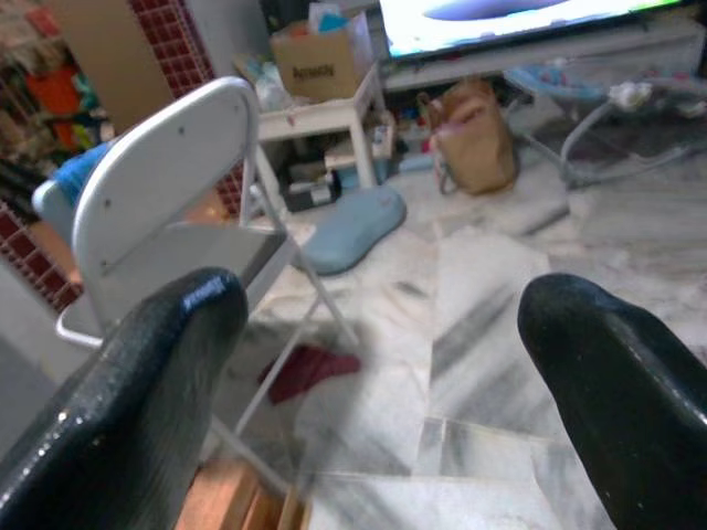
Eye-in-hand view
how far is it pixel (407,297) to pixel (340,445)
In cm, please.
around 44.8 cm
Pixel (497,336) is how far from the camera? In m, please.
around 1.043 m
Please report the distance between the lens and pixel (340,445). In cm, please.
around 91.7 cm
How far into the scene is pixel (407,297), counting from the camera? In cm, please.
around 122.4 cm
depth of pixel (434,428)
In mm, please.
around 901 mm
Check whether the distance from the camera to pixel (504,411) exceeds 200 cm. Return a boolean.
false
